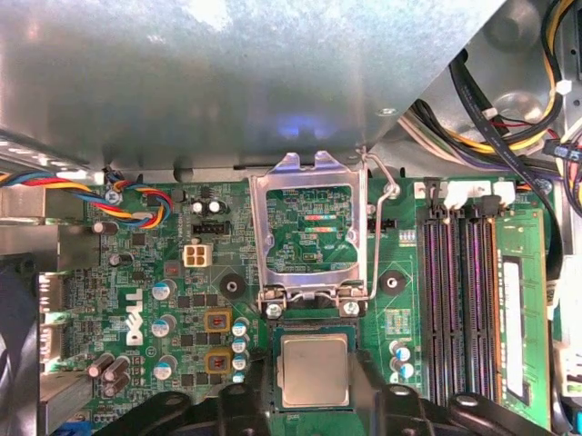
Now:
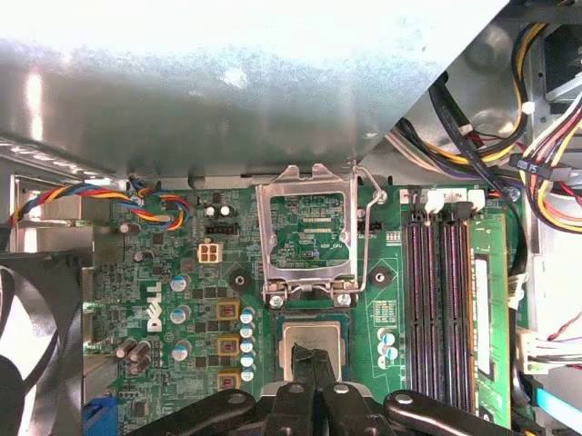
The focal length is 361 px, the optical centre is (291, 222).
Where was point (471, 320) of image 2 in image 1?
[498, 331]
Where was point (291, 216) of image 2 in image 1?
[290, 213]
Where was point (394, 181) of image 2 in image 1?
[407, 173]
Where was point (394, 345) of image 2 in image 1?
[409, 361]
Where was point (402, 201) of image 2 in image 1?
[417, 195]
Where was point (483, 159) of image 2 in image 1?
[510, 147]
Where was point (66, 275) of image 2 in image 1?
[17, 283]
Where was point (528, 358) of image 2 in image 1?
[568, 377]
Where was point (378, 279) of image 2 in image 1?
[390, 284]
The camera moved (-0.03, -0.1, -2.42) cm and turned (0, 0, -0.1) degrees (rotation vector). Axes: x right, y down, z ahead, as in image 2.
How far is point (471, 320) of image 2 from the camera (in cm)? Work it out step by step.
Same point in image 1: (498, 331)
Lens distortion: small
With the camera's turn undone = (498, 331) rotated by (0, 0, 0.1) degrees = (498, 331)
Disparity in x = 498 - 471 = 27 px
Pixels from centre = 498 - 291 = 207 px
Depth = (focal length * move right - pixels from centre * move ahead) / disparity = (361 * (-0.03) - 207 * (-2.42)) / 27 = (-10.83 - (-500.94)) / 27 = 490.11 / 27 = 18.2 cm
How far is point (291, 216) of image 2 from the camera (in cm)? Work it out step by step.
Same point in image 1: (290, 213)
Lens distortion: small
With the camera's turn undone = (290, 213) rotated by (0, 0, 0.1) degrees = (290, 213)
Disparity in y = 213 - 216 = -3 px, too small to triangulate
Depth ~ 19.5 cm
